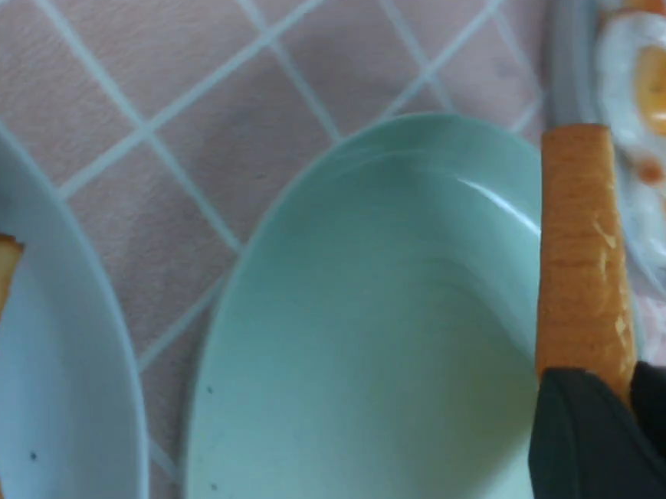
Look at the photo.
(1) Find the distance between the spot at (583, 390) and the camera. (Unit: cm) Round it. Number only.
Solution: 10
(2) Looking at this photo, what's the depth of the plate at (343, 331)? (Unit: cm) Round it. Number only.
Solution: 20
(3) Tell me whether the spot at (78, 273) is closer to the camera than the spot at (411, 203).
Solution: yes
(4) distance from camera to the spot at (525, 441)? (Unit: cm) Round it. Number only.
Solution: 24
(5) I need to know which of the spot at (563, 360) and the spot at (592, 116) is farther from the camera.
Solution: spot at (592, 116)
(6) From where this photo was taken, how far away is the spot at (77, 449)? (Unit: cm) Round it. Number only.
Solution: 14
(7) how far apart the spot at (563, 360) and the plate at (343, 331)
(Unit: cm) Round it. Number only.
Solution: 9
